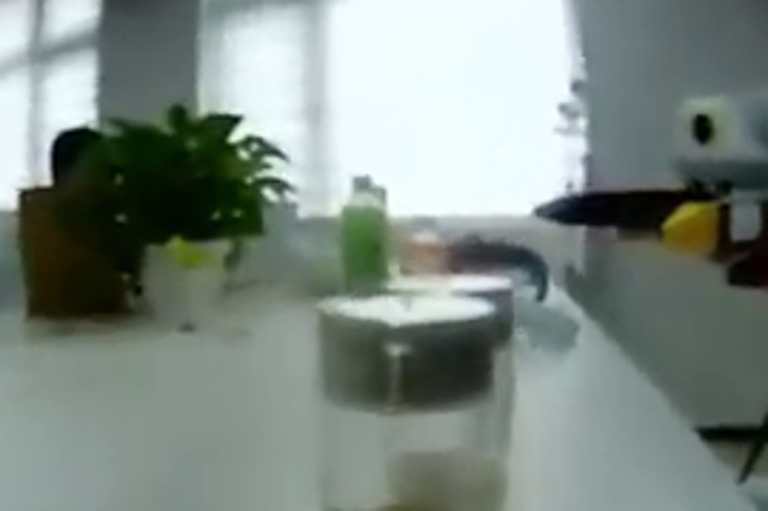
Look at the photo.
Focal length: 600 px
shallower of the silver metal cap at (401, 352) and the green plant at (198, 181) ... silver metal cap
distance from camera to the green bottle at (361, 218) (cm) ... 79.5
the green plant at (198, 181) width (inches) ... 12.0
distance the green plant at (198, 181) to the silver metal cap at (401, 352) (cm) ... 83.6
